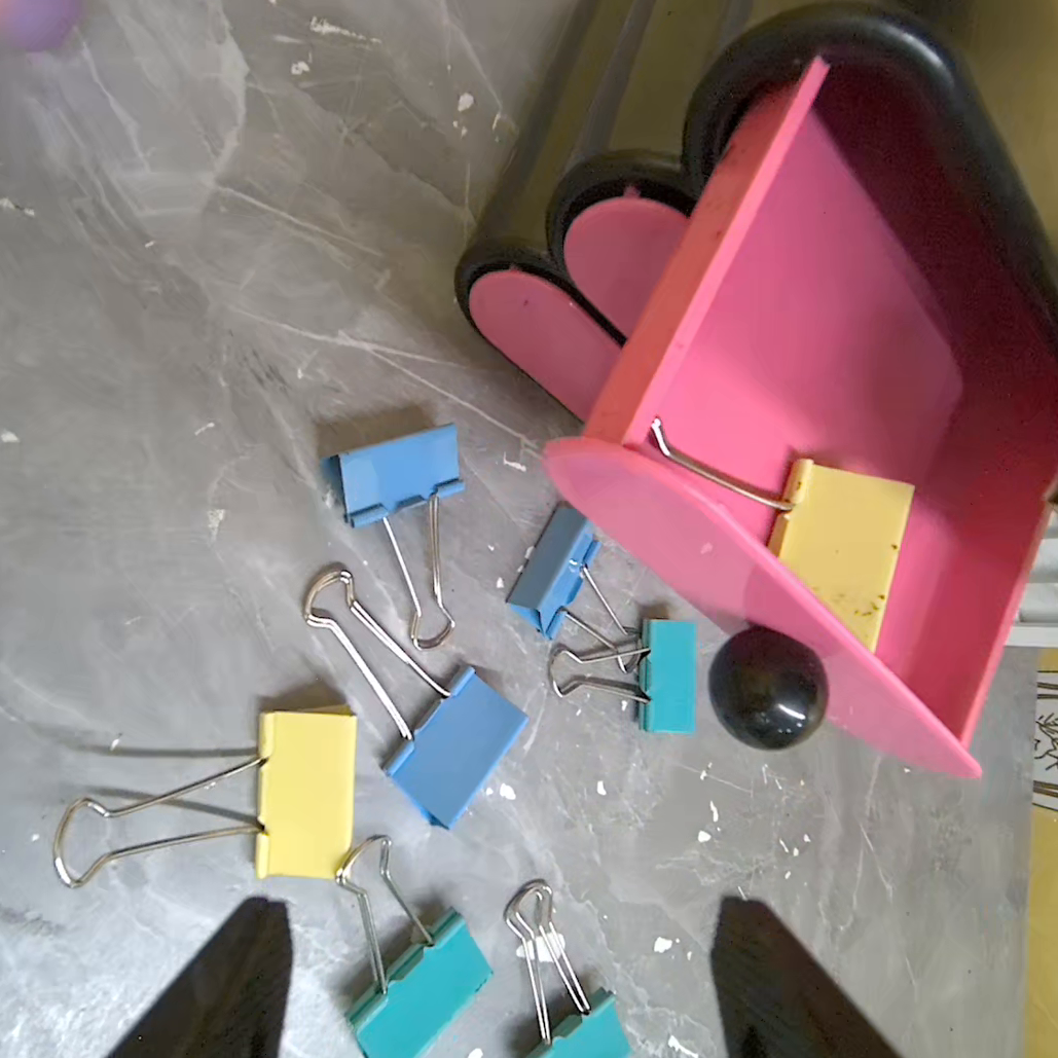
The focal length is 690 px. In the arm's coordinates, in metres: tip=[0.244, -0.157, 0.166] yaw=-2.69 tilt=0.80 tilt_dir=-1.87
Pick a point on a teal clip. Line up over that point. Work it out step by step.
Teal clip: pixel (421, 992)
Going straight down, the gripper lands at: (209, 749)
Offset right in the picture ≈ 0.071 m
Offset up in the picture ≈ -0.087 m
Picture right, in the arm's axes = (cos(yaw), sin(yaw)) = (cos(-2.69), sin(-2.69)) = (-0.900, -0.436)
Picture up, in the arm's axes = (-sin(yaw), cos(yaw)) = (0.436, -0.900)
Move = offset right × picture right + offset up × picture up = 0.071 × (-0.900, -0.436) + (-0.087) × (0.436, -0.900) = (-0.102, 0.047) m
Goal = tip + move = (0.244, -0.157) + (-0.102, 0.047) = (0.142, -0.110) m
Distance to move = √((-0.102)² + 0.047²) = 0.112 m
Lined up before the move (within 0.02 m)? 0.112 ≥ 0.02, so no
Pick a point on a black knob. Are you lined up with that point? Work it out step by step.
Black knob: pixel (764, 684)
Going straight down, the gripper lands at: (209, 749)
Offset right in the picture ≈ 0.105 m
Offset up in the picture ≈ 0.024 m
Picture right, in the arm's axes = (cos(yaw), sin(yaw)) = (cos(-2.69), sin(-2.69)) = (-0.900, -0.436)
Picture up, in the arm's axes = (-sin(yaw), cos(yaw)) = (0.436, -0.900)
Move = offset right × picture right + offset up × picture up = 0.105 × (-0.900, -0.436) + 0.024 × (0.436, -0.900) = (-0.084, -0.067) m
Goal = tip + move = (0.244, -0.157) + (-0.084, -0.067) = (0.160, -0.224) m
Distance to move = √((-0.084)² + (-0.067)²) = 0.107 m
Lined up (within 0.02 m)? 0.107 ≥ 0.02, so no
